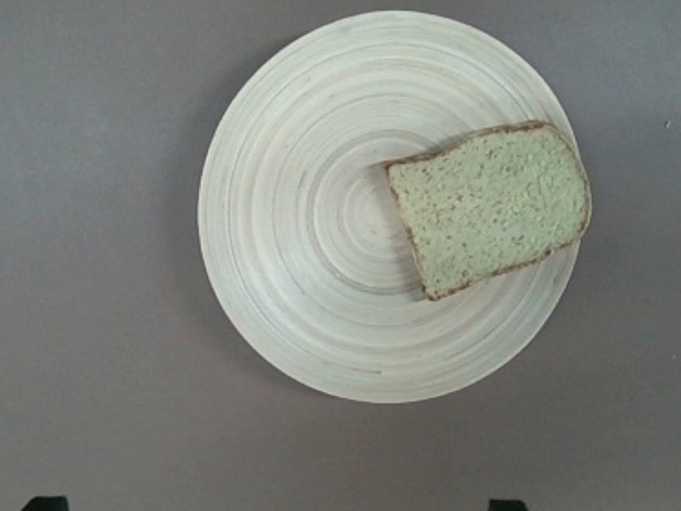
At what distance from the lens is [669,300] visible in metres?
0.633

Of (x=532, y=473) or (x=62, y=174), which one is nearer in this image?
(x=62, y=174)

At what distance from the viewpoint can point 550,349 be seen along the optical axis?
2.066 ft

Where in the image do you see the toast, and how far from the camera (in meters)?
(486, 207), 0.560 meters

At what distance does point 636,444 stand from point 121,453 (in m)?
0.462

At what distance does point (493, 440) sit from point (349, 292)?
193 mm

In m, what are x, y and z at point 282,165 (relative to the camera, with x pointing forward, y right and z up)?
(0.559, -0.046, 0.071)

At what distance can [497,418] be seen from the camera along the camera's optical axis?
0.633 m

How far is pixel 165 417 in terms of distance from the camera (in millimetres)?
592

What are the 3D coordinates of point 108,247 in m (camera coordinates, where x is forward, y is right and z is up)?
(0.567, -0.187, 0.007)

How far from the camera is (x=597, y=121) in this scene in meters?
0.605

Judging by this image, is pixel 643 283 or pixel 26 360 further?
pixel 643 283

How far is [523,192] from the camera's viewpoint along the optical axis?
1.820 feet

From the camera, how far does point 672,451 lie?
0.655 meters

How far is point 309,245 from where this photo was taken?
0.577 m

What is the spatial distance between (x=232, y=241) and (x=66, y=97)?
0.170m

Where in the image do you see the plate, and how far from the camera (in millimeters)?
(298, 214), 571 millimeters

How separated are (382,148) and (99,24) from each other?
0.239 metres

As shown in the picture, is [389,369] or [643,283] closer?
[389,369]
